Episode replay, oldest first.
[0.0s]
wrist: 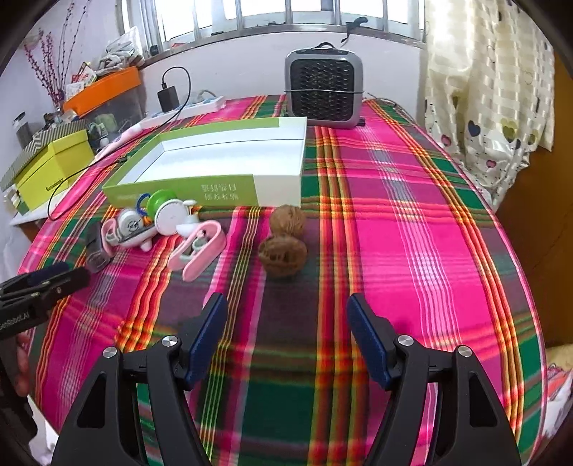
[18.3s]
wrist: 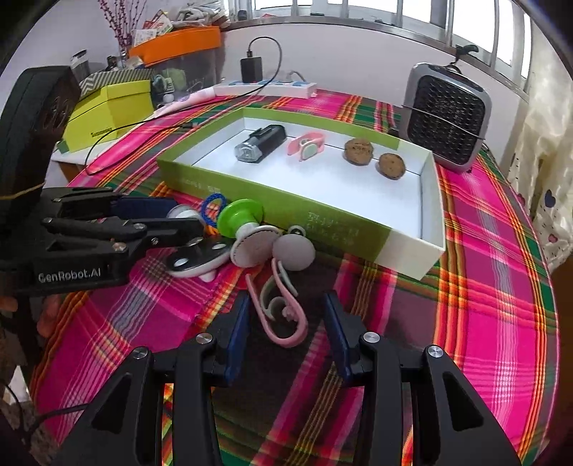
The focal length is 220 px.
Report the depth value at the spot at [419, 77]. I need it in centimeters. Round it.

17

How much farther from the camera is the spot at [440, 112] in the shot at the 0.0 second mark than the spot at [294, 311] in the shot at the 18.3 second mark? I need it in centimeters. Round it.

35

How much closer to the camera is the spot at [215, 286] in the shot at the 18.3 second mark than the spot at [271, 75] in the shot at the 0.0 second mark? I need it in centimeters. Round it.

38

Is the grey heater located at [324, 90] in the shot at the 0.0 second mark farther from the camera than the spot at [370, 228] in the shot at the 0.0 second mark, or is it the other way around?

grey heater located at [324, 90] in the shot at the 0.0 second mark

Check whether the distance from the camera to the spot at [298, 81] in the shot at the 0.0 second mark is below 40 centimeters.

Yes.

